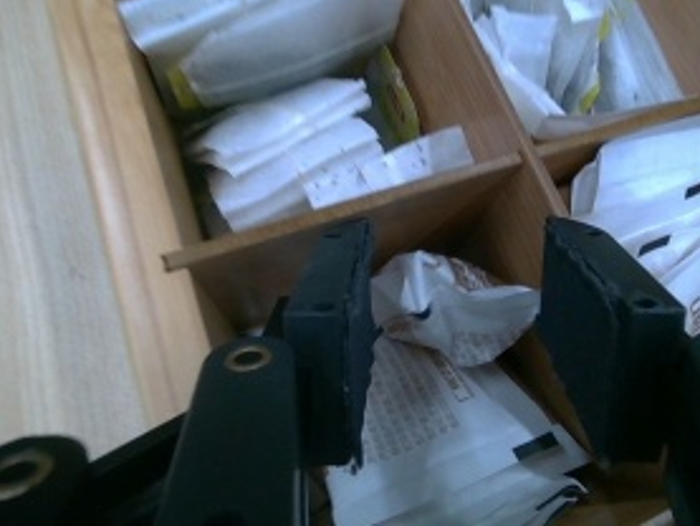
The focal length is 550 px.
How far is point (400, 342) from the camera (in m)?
0.132
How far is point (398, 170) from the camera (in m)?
0.129
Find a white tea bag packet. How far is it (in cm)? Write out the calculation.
Position in the image: (440, 307)
Edges: (434, 347), (467, 265)
Apparent span = √((467 − 434)² + (347 − 265)²) = 88 px
True span ≈ 2.0 cm
Depth = focal length × true span ÷ apparent span = 550 × 2.0 ÷ 88 = 12.5 cm
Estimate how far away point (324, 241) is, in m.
0.084
